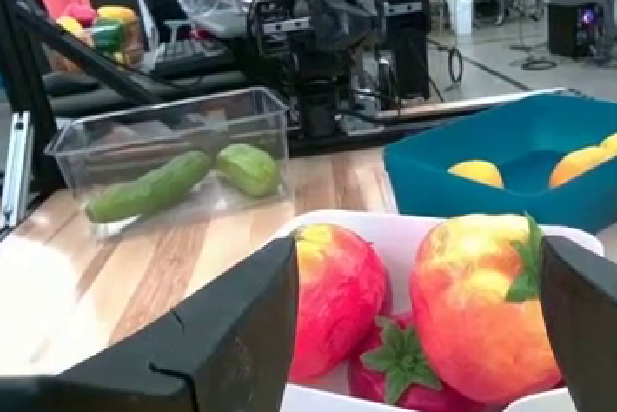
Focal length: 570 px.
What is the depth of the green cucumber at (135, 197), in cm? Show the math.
True size ≈ 13.0 cm
Opposite edges: (90, 218), (211, 164)
Size in pixels = √((211 − 90)² + (218 − 164)²) = 133 px
Depth = focal length × true size ÷ size in pixels = 570 × 13.0 ÷ 133 = 55.7 cm
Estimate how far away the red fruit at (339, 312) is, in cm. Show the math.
True size ≈ 7.3 cm
Opposite edges: (337, 364), (344, 229)
Size in pixels = √((344 − 337)² + (364 − 229)²) = 135 px
Depth = focal length × true size ÷ size in pixels = 570 × 7.3 ÷ 135 = 30.8 cm
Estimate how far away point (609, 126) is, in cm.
61.9
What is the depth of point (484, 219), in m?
0.250
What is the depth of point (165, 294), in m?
0.463
